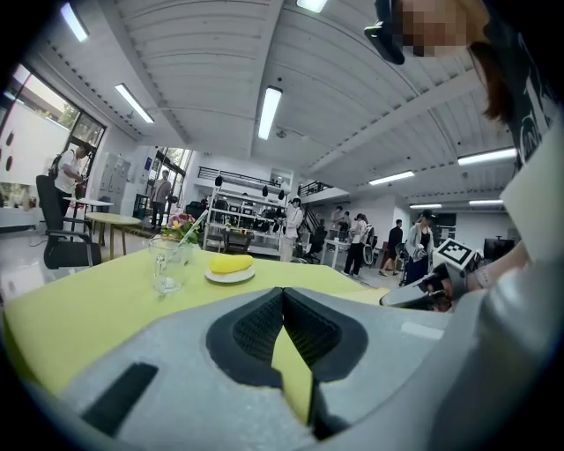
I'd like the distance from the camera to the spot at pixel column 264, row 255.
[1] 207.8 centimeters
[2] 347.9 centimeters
[2] 347.9 centimeters
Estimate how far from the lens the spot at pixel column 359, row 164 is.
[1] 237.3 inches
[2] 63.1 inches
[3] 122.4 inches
[3] 122.4 inches
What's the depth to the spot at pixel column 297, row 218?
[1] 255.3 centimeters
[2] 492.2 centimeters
[1] 255.3 centimeters
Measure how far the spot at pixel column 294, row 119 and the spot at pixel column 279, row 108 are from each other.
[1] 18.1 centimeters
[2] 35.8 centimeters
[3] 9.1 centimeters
[2] 35.8 centimeters
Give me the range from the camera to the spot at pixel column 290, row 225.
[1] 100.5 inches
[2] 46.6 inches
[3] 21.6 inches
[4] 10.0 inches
[1] 100.5 inches
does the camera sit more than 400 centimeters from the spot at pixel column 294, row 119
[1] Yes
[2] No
[2] No
